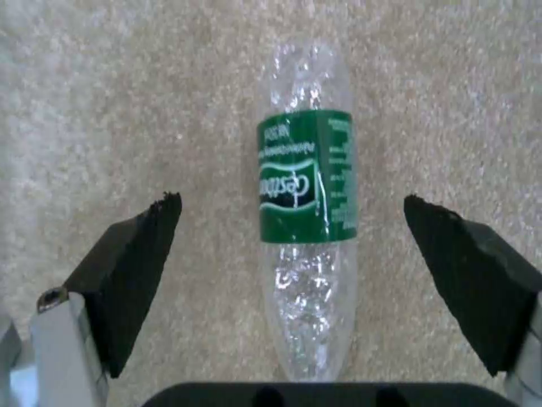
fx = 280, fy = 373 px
(1) What depth would a depth sensor at the camera report for the spot at x=144, y=338?
Solution: Close to 197 mm.
(2) What depth would a depth sensor at the camera report for the spot at x=31, y=267?
Solution: Close to 203 mm.
(3) What depth would a depth sensor at the camera report for the spot at x=104, y=163?
Solution: Close to 207 mm.
